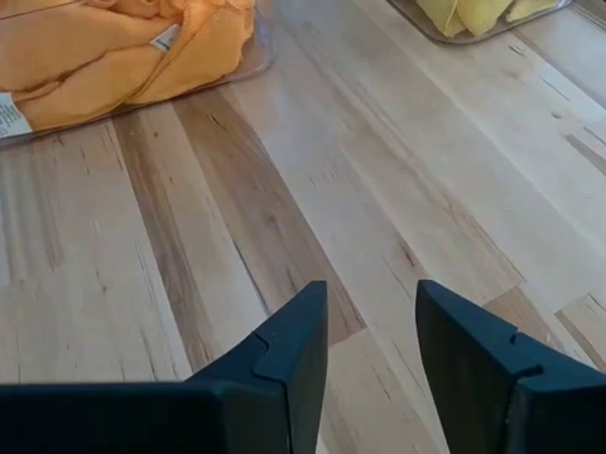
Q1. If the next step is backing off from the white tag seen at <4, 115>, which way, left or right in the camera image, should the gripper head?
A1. right

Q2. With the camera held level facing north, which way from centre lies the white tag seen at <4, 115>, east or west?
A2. west

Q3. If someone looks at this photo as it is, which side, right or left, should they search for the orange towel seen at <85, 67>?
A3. left

